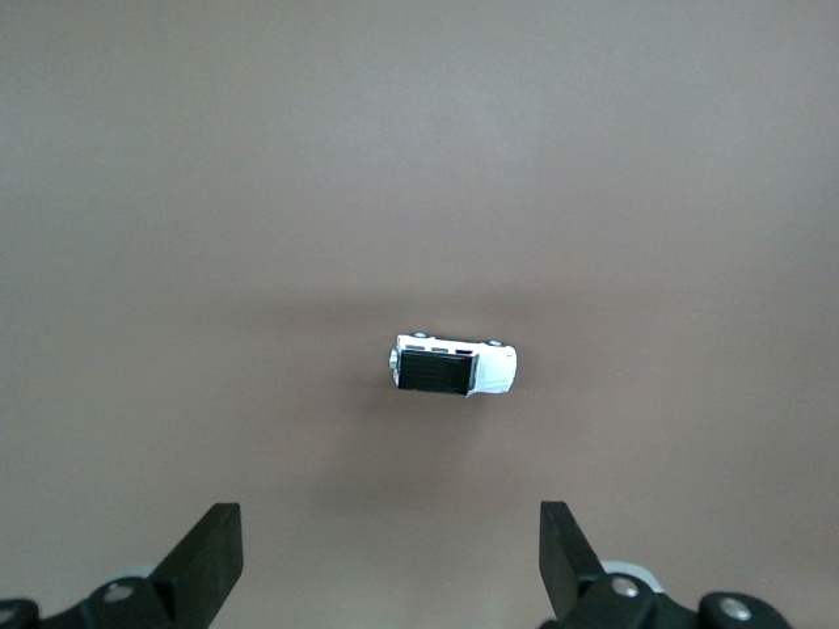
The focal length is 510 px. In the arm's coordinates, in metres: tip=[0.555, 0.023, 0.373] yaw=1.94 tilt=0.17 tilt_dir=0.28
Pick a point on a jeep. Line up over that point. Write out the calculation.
Jeep: pixel (451, 367)
Spot straight below the gripper: (418, 286)
Gap right in the picture ≈ 0.032 m
Gap up in the picture ≈ -0.070 m
Picture right, in the arm's axes = (cos(yaw), sin(yaw)) = (cos(1.94), sin(1.94)) = (-0.361, 0.933)
Picture up, in the arm's axes = (-sin(yaw), cos(yaw)) = (-0.933, -0.361)
Move = gap right × picture right + gap up × picture up = 0.032 × (-0.361, 0.933) + (-0.070) × (-0.933, -0.361) = (0.054, 0.055) m
New position = tip + move = (0.555, 0.023) + (0.054, 0.055) = (0.609, 0.078) m
Length of the move = √(0.054² + 0.055²) = 0.077 m
Lined up before the move (within 0.02 m)? 0.077 ≥ 0.02, so no
